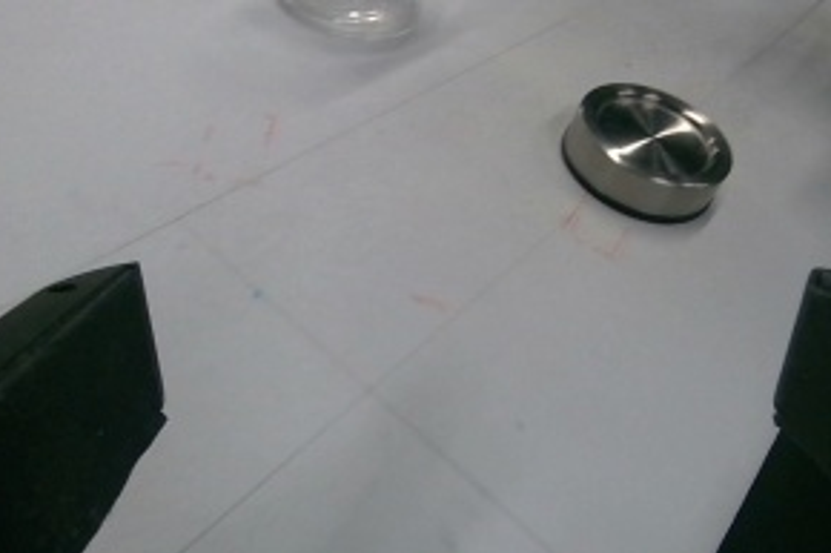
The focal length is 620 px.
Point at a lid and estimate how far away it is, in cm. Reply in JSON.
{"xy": [649, 147], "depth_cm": 26.4}
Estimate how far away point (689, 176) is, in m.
0.257
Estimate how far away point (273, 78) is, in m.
0.269
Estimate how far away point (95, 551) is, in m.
0.145
